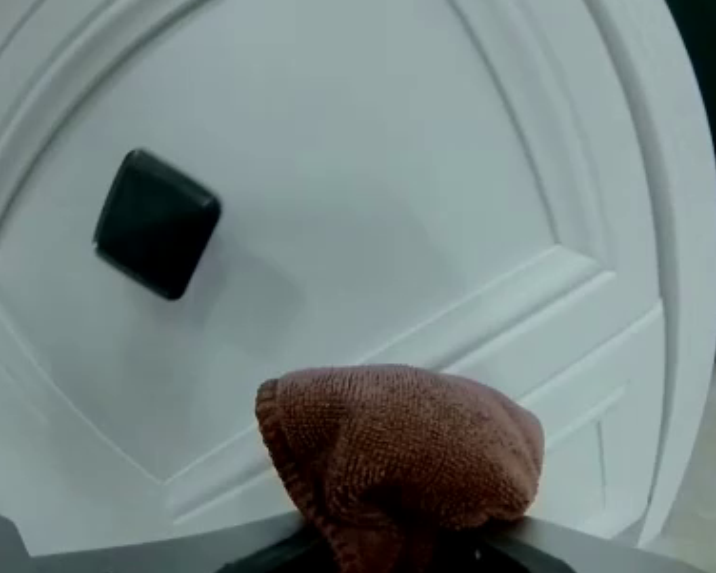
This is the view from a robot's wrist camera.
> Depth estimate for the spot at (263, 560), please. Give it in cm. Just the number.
4.7
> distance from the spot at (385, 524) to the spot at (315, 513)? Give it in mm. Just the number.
21
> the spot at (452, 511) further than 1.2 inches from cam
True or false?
True
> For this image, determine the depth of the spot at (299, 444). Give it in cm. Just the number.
7.8
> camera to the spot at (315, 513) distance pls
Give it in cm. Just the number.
6.5
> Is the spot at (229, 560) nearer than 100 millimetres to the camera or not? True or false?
True
